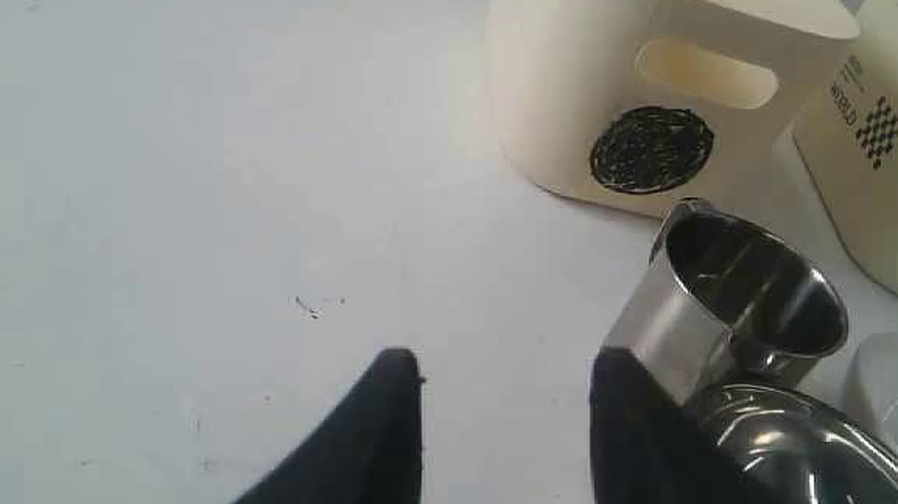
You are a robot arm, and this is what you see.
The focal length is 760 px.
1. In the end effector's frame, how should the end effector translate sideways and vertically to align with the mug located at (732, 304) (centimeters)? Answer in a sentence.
To line the gripper up with the mug located at (732, 304) in its own frame, it should move 10.9 centimetres right and 10.1 centimetres down.
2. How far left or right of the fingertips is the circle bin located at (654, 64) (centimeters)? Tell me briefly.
8.3 centimetres right, roughly.
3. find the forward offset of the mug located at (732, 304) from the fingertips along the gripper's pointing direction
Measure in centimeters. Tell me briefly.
Around 21.9 centimetres to go.
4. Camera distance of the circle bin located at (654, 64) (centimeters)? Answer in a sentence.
The depth is 40.9 centimetres.
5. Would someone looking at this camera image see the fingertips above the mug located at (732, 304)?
No.
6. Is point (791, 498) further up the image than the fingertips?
No.
